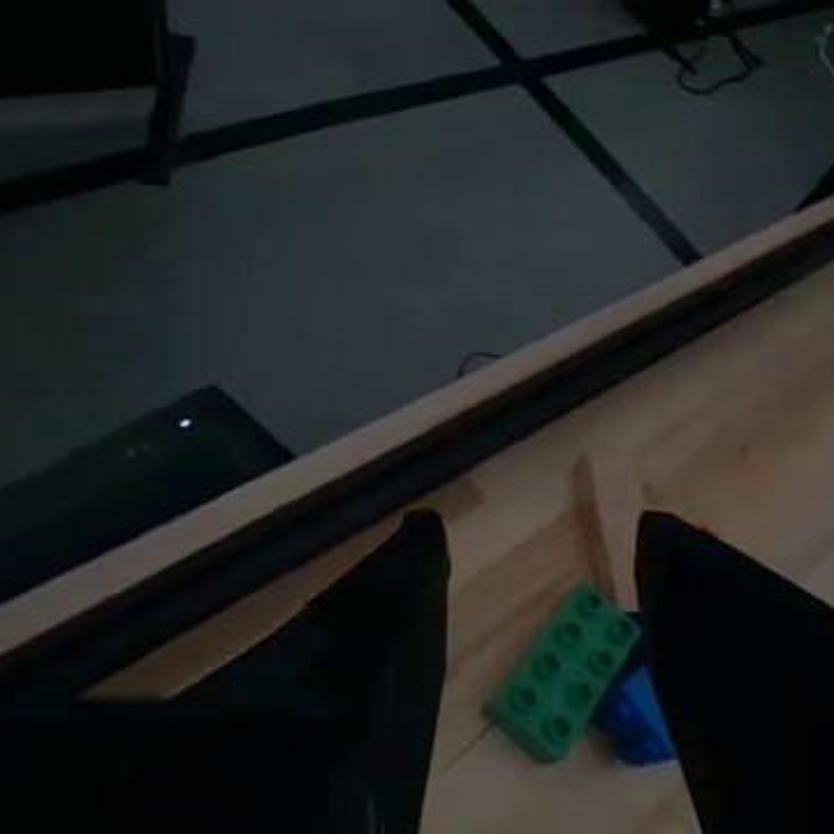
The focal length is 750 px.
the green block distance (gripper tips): 18.8 centimetres
